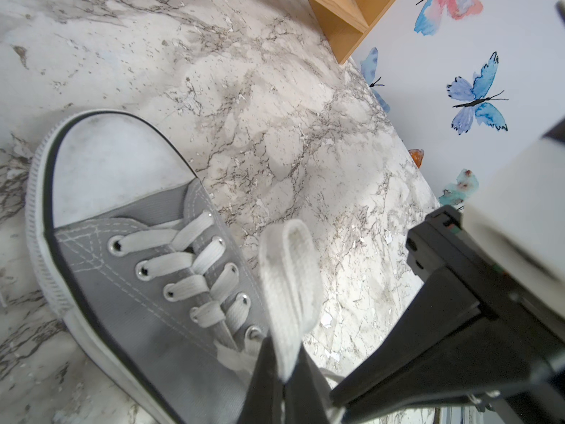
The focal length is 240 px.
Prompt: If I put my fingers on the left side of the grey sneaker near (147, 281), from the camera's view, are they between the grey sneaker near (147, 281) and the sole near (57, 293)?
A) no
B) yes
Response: B

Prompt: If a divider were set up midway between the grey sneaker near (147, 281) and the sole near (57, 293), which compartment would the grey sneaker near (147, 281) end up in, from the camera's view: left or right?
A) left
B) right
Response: B

